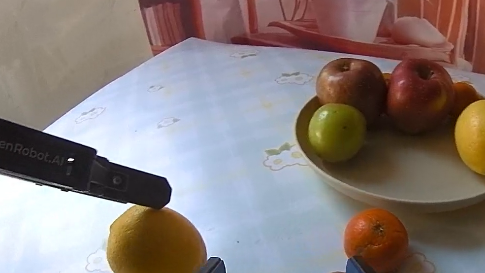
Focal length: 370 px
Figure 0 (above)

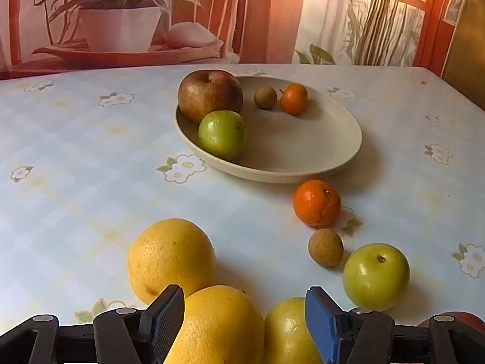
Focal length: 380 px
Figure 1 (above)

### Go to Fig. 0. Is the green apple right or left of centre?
Right.

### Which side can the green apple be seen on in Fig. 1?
Right.

